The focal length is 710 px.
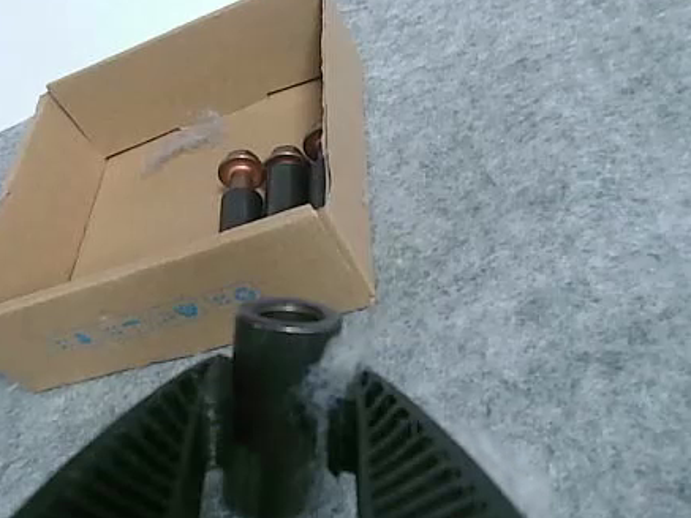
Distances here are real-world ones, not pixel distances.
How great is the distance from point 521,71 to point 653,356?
13.5 cm

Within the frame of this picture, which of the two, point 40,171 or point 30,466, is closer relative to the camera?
point 30,466

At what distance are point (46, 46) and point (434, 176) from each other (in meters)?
0.290

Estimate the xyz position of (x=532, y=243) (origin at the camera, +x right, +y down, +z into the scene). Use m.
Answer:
(0.058, -0.005, 0.225)

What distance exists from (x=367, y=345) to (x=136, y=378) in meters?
0.094

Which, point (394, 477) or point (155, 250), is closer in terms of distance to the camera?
point (394, 477)

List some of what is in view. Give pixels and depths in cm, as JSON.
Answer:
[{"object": "cardboard box", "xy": [158, 313], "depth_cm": 24.1}]

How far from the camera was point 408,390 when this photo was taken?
0.693 feet

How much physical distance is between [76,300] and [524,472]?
0.151 metres

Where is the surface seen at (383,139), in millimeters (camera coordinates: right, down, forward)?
(15, -48, 288)

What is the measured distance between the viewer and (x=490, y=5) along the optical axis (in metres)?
0.317

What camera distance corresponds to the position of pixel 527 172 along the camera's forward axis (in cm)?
24.5

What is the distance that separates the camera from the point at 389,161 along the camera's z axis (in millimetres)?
279

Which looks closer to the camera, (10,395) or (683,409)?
(683,409)

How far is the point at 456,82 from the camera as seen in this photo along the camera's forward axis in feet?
0.959

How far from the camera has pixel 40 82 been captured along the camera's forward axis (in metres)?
0.446

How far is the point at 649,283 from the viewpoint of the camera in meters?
0.201

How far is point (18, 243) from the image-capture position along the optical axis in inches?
11.44
